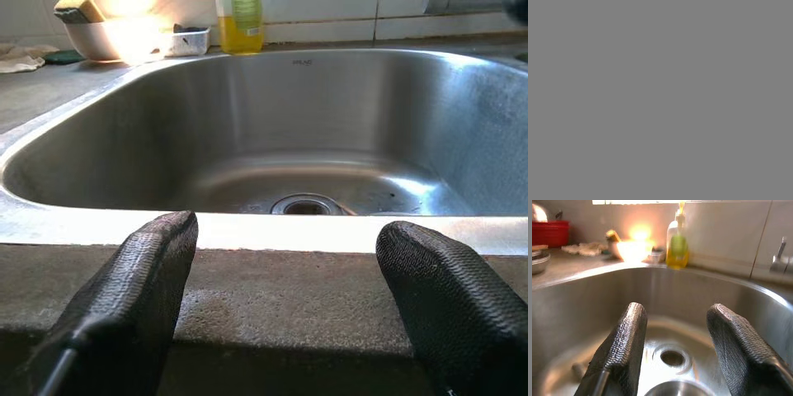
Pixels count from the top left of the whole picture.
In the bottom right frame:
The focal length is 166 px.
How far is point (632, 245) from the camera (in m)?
0.55
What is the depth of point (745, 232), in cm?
42.8
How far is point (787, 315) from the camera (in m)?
0.29
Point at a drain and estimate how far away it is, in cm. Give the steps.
Position in the image: (673, 357)
Endpoints: (660, 356), (685, 360)
Span in the image = √((685 − 660)² + (360 − 356)²) = 25 px
Real span ≈ 6.5 cm
Depth = focal length × real span ÷ span in the image = 166 × 6.5 ÷ 25 = 43.2 cm
